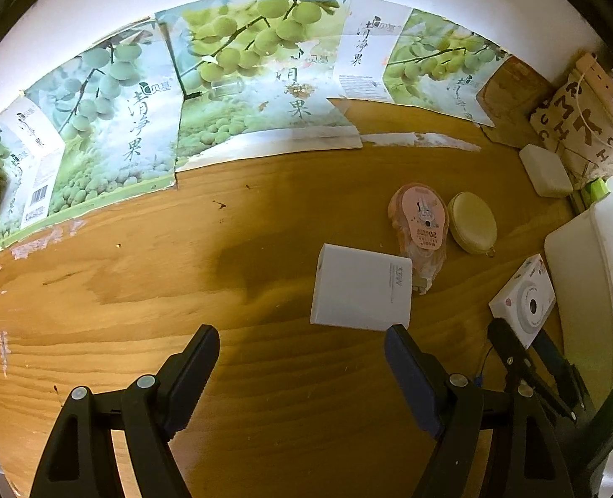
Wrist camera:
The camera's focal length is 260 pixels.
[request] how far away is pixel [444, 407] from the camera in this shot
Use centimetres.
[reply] 6.1 centimetres.
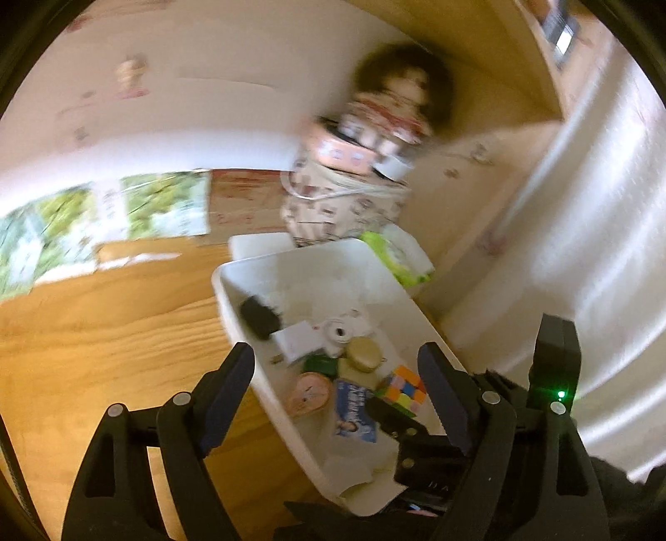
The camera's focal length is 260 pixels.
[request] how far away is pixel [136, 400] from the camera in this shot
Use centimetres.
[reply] 20.6 centimetres.
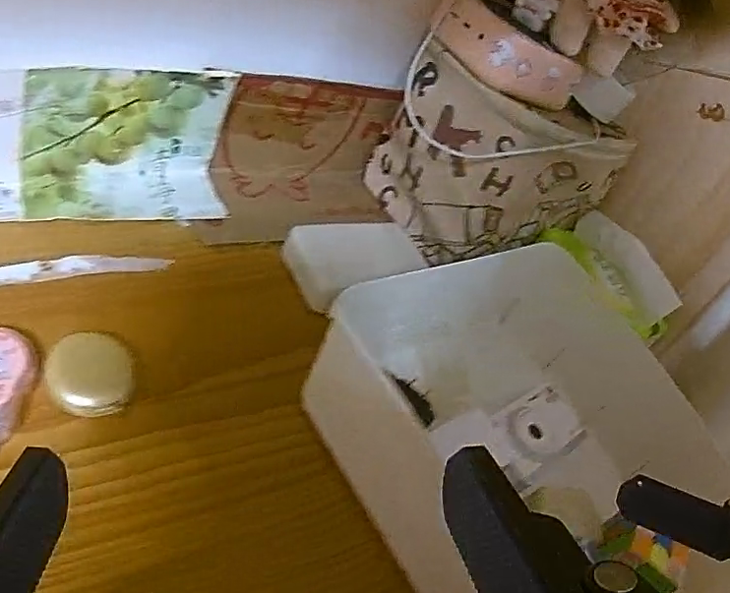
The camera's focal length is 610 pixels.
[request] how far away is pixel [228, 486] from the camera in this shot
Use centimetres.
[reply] 31.5 centimetres.
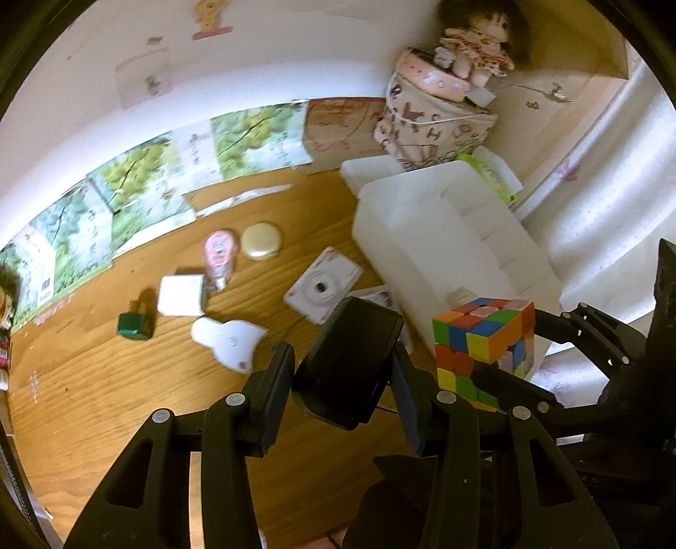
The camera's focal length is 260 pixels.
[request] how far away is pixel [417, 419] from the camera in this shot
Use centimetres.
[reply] 6.9 centimetres.
